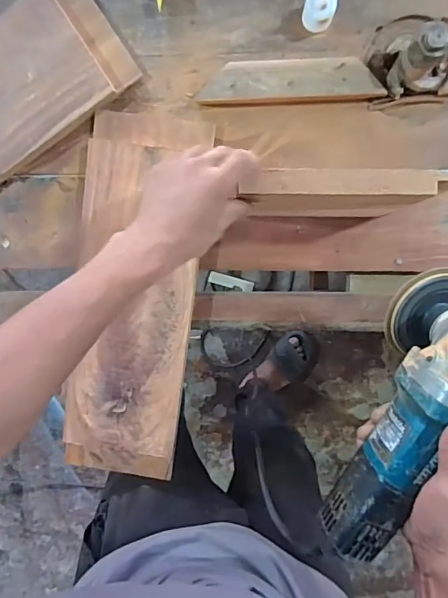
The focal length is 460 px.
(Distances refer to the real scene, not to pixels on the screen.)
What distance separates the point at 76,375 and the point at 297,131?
434 millimetres

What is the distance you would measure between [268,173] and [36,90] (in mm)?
345

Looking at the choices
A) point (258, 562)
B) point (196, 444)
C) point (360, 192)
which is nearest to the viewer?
point (360, 192)

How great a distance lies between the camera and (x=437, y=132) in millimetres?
575

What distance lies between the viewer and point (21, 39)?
1.858 feet

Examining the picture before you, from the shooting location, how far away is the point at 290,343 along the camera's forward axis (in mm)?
1302

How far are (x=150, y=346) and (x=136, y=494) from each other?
215mm

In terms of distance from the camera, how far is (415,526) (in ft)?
1.270

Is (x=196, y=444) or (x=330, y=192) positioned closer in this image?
(x=330, y=192)

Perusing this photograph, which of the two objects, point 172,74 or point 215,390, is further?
point 215,390

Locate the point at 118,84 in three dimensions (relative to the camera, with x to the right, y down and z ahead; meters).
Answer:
(-0.133, -0.272, 0.582)

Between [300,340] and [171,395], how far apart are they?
74.5 cm

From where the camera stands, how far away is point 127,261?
0.375 metres

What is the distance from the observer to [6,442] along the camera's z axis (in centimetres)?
34.8

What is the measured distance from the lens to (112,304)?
37.3cm

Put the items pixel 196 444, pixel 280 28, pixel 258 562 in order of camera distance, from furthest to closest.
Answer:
1. pixel 196 444
2. pixel 280 28
3. pixel 258 562

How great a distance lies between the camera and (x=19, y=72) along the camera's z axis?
0.572 m

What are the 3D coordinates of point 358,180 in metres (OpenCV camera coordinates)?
(0.127, -0.112, 0.436)

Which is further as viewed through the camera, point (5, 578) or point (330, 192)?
point (5, 578)

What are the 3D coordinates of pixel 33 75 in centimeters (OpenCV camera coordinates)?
(-23.9, -28.1, 57.5)

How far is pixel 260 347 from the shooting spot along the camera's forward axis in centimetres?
134.7

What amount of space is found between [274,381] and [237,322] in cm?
70.3

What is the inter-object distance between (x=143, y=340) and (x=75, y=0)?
0.439 metres
